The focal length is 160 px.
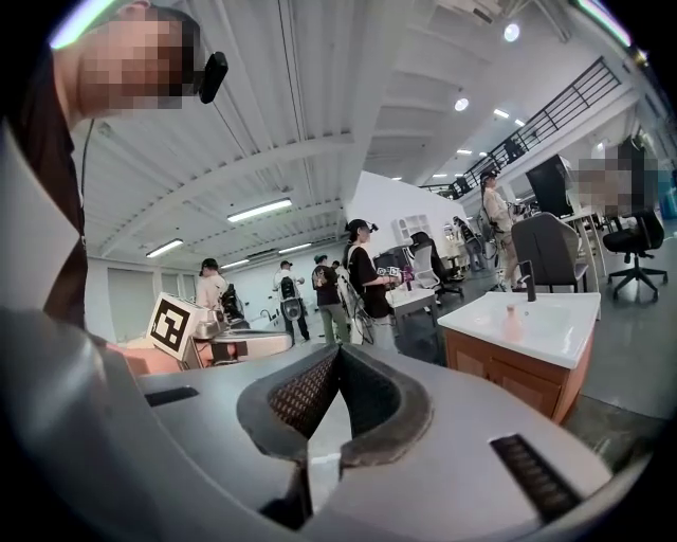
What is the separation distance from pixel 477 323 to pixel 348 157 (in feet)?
8.26

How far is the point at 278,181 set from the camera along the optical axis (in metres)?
2.47

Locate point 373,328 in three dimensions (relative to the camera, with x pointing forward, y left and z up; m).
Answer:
(1.275, -0.292, -0.535)

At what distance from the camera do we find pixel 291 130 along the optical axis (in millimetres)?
1570

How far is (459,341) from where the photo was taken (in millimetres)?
587

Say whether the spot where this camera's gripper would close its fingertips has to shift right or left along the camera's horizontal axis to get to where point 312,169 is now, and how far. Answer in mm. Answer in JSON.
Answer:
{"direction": "left", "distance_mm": 444}

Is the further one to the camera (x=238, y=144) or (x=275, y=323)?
(x=275, y=323)

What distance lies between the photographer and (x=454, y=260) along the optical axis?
7.279 ft

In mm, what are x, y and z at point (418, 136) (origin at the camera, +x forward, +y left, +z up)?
(5671, -3614, 5910)

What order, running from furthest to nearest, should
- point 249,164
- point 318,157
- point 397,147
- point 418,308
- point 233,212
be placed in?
1. point 397,147
2. point 233,212
3. point 318,157
4. point 249,164
5. point 418,308

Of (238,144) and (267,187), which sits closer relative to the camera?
(238,144)

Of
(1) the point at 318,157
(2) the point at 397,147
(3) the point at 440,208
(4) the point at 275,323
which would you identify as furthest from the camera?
(2) the point at 397,147

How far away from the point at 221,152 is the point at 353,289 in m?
2.27

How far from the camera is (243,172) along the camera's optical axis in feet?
5.66

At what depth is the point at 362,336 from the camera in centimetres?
128.0

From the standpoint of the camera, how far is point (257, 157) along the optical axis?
5.632 feet

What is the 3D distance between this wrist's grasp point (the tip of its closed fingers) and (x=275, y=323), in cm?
395.9

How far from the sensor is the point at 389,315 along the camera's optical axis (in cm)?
129.4

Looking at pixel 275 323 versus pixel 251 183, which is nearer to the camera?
pixel 251 183

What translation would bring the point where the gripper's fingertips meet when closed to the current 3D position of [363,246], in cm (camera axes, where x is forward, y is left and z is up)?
(127.8, -21.8, 22.1)

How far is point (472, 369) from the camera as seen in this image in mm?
510

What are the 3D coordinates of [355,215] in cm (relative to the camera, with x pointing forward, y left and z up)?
(346.5, -37.3, 111.5)

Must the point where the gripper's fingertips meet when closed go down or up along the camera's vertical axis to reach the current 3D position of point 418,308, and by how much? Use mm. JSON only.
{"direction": "down", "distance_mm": 320}

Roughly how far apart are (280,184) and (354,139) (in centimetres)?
150.7

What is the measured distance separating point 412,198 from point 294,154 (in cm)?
384.0

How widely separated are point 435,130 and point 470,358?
894.3cm

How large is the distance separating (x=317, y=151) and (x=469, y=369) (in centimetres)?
249.1
